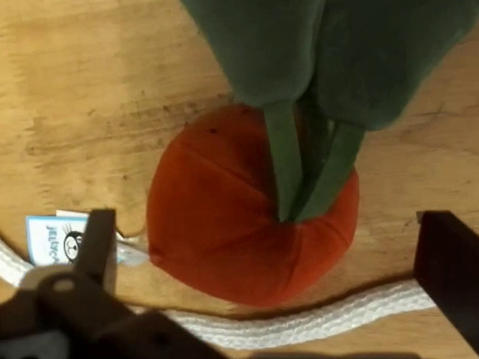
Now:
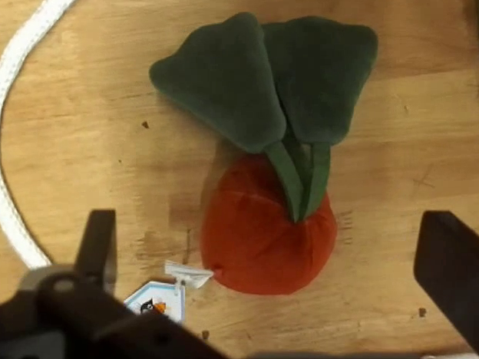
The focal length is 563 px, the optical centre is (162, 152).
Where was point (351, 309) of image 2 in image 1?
hidden
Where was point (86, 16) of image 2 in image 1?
out of view
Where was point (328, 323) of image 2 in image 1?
hidden
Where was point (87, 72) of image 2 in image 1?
out of view
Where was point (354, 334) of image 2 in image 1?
hidden
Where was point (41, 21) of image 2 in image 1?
out of view
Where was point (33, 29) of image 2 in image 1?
out of view
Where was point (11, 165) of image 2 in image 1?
out of view
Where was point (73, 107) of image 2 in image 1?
out of view
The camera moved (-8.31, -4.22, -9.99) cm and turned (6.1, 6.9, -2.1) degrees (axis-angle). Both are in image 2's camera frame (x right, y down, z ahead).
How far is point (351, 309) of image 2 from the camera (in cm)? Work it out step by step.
Match in image 1: hidden, so can't triangulate
Depth by eye: about 36.5 cm
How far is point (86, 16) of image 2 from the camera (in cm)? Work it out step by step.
Match in image 1: out of view, so can't triangulate
Depth by eye: about 34.0 cm
